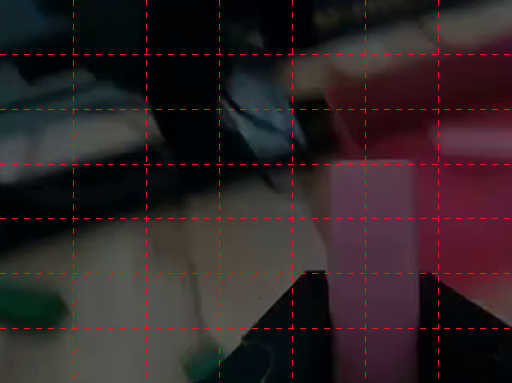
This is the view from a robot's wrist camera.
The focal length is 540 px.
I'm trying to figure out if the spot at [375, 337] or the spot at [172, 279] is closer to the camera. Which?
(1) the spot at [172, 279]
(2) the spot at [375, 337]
(2) the spot at [375, 337]

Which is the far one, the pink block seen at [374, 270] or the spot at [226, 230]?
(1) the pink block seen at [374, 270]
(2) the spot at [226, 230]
(2) the spot at [226, 230]

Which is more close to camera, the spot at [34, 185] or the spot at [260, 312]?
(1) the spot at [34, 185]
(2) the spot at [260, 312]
(2) the spot at [260, 312]

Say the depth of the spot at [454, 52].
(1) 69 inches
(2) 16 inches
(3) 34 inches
(2) 16 inches

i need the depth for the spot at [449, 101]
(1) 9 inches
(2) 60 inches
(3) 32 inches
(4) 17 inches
(4) 17 inches

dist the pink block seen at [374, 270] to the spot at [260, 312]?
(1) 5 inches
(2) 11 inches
(2) 11 inches

